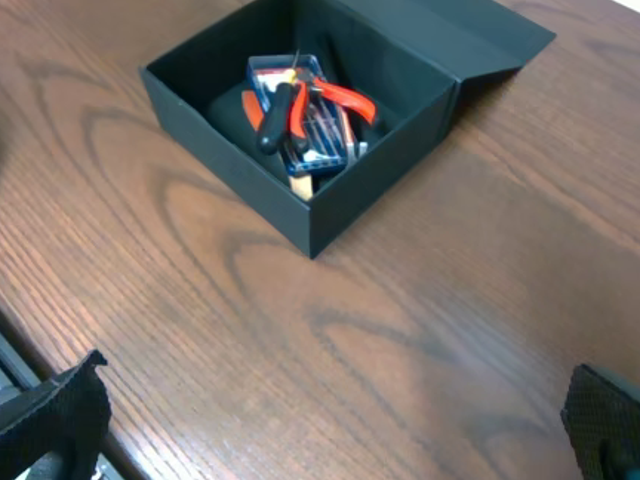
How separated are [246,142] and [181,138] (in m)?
0.059

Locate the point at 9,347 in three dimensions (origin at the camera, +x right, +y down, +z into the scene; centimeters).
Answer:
(-21.6, 7.5, 34.0)

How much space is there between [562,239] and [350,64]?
26.1 centimetres

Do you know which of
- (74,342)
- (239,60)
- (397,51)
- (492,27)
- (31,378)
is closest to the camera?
(31,378)

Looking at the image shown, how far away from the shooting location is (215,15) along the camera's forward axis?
21.70 inches

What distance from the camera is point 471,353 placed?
0.364m

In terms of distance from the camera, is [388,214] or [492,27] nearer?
[388,214]

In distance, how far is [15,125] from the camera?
0.462m

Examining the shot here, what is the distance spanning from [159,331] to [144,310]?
0.022m

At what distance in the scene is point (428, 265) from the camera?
400 millimetres

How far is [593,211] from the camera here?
16.99 inches

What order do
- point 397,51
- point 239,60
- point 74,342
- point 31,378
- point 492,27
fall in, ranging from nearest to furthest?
point 31,378 → point 74,342 → point 397,51 → point 239,60 → point 492,27

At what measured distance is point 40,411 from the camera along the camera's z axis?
0.254 ft

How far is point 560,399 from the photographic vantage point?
1.143ft

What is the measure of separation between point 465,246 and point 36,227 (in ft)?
1.194

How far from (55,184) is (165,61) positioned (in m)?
0.148

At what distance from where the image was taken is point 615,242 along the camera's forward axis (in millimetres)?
416

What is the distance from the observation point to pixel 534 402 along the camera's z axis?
347mm

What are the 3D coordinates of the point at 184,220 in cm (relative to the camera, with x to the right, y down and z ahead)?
(-11.6, -1.7, 41.5)

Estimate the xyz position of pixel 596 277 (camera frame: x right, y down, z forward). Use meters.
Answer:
(0.233, 0.032, 0.398)

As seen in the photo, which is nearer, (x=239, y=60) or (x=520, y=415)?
(x=520, y=415)

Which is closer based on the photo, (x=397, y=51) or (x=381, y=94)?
(x=397, y=51)

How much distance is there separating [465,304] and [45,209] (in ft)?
1.193
